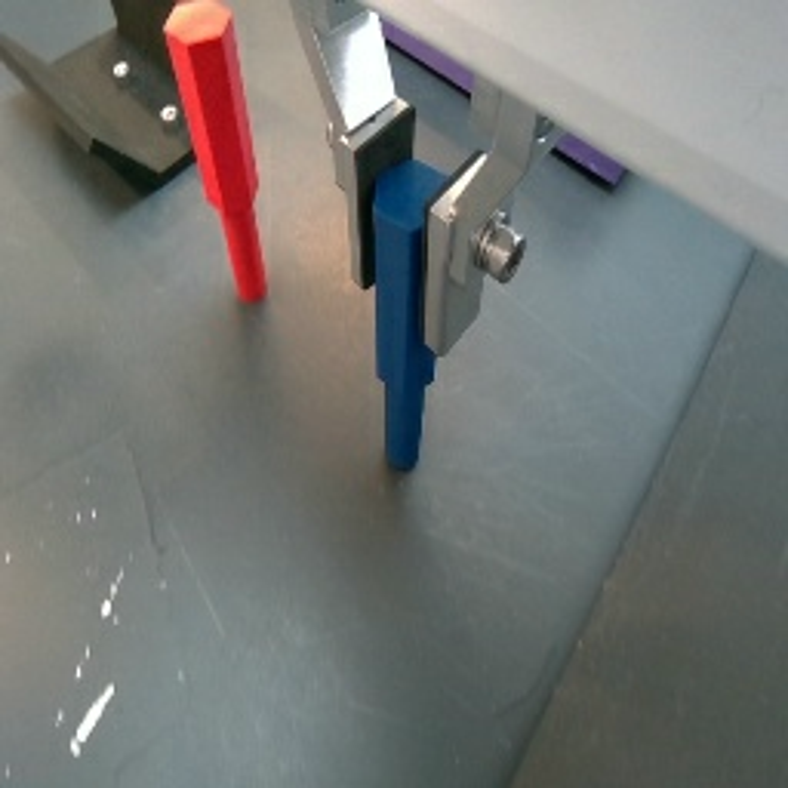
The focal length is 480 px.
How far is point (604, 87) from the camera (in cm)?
6.5
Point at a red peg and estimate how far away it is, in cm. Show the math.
Position in the image: (220, 158)
Endpoints: (194, 156), (251, 146)
Size in the image = √((251 - 194)² + (156 - 146)²) = 58 px
Physical size ≈ 2.2 cm
Distance from the camera = focal length × physical size / size in the image = 480 × 2.2 / 58 = 18.2 cm
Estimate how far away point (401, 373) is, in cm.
16.4
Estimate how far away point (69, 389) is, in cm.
21.6
